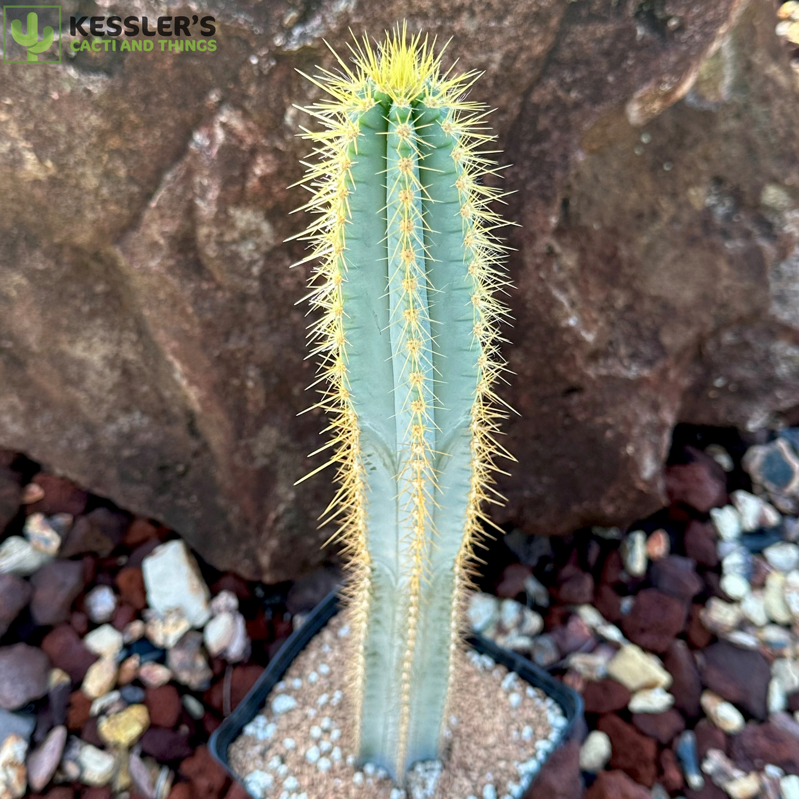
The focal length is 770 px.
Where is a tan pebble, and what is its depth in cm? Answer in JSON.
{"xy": [125, 726], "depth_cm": 33.1}
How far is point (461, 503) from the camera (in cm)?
25.1
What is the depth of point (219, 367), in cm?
32.2
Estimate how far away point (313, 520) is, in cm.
35.8
